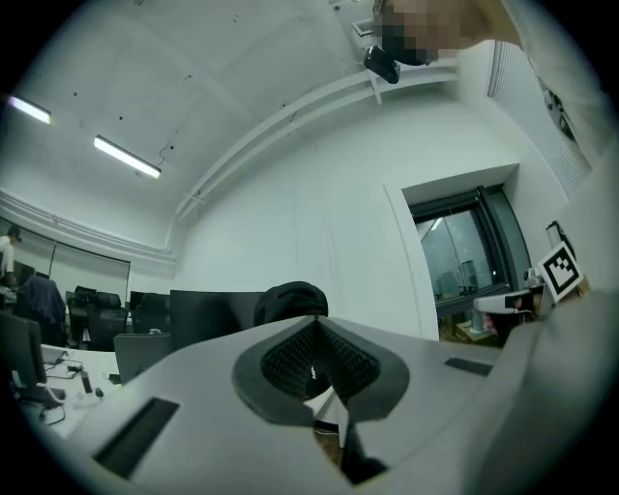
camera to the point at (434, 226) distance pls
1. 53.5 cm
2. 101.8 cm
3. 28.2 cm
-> 2.
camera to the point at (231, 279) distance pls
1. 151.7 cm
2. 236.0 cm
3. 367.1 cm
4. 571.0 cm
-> 1.
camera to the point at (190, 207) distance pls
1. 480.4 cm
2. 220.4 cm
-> 2.
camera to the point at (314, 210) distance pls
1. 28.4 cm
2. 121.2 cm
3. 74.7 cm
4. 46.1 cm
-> 2.
